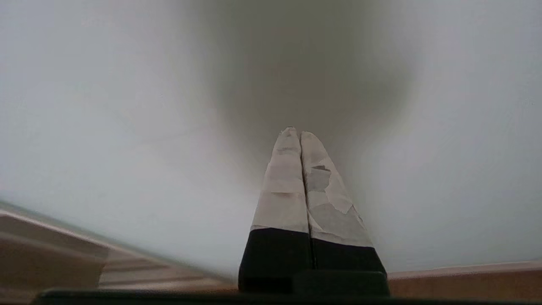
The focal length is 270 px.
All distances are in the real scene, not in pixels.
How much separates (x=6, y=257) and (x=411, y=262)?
1.016 metres

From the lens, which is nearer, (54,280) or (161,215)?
(161,215)

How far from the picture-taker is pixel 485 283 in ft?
2.585

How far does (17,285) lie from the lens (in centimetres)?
68.5

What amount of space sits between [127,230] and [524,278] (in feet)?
3.472

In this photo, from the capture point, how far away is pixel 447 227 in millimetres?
486

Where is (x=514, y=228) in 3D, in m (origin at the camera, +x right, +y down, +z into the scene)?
(0.458, 0.139, 0.502)

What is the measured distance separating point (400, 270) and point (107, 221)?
2.450ft

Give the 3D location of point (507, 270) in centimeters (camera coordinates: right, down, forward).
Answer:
(68.6, 33.7, 77.5)

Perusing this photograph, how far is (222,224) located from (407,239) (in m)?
0.364

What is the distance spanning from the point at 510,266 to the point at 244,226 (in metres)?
0.820

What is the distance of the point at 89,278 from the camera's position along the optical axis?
88.0 cm

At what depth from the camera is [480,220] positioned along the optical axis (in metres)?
0.460

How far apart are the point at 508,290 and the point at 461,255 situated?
0.944 ft

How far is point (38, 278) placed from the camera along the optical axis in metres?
0.736

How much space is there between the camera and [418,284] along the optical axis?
0.817m

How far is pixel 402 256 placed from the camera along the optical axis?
24.71 inches

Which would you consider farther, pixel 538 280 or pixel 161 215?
pixel 538 280

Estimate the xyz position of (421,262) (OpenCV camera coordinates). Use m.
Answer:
(0.389, 0.279, 0.692)

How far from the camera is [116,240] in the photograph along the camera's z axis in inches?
18.11
